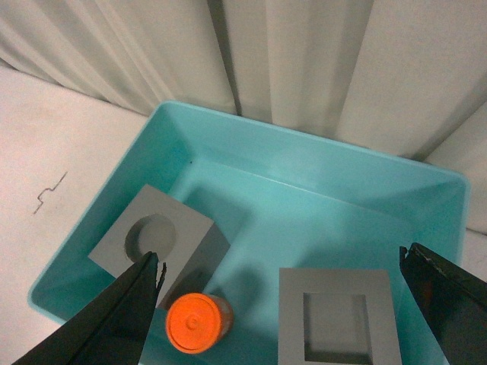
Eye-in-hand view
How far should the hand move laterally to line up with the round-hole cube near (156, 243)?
Approximately 9.4 cm left.

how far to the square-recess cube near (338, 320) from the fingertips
Something like 18.1 cm.

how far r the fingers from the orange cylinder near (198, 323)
It measures 17.7 cm.

